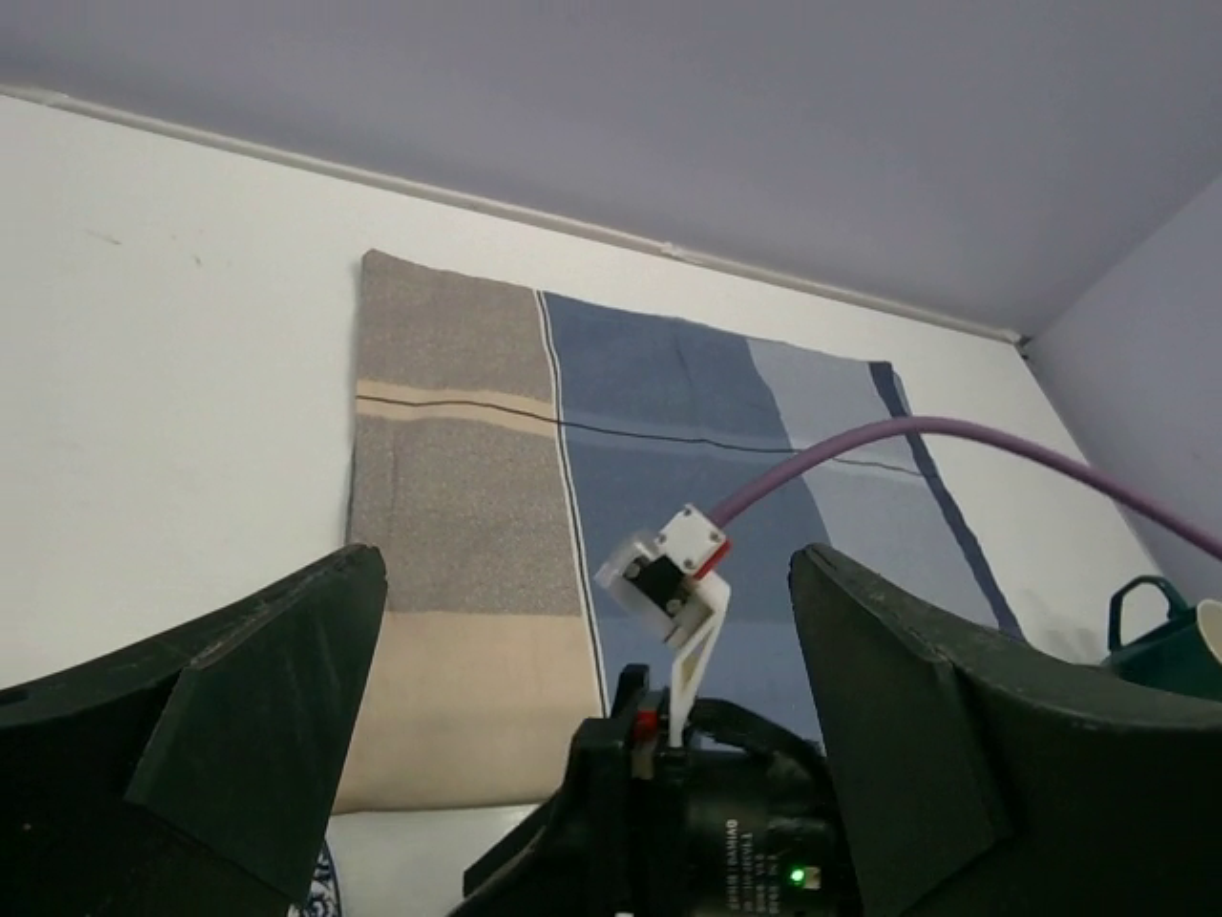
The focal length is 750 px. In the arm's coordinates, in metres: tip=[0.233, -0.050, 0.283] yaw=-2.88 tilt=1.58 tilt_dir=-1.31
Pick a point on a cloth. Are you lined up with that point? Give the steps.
Cloth: pixel (537, 428)
Where the gripper would land if lowered straight down: (383, 853)
Error right in the picture ≈ 0.056 m
Error up in the picture ≈ 0.282 m
Picture right, in the arm's axes = (cos(yaw), sin(yaw)) = (cos(-2.88), sin(-2.88)) = (-0.966, -0.259)
Picture up, in the arm's axes = (-sin(yaw), cos(yaw)) = (0.259, -0.966)
Move = error right * picture right + error up * picture up = 0.056 * (-0.966, -0.259) + 0.282 * (0.259, -0.966) = (0.019, -0.287) m
New position = tip + move = (0.233, -0.050) + (0.019, -0.287) = (0.252, -0.337) m
Length of the move = sqrt(0.019^2 + (-0.287)^2) = 0.288 m
Lined up (within 0.02 m)? 0.288 >= 0.02, so no
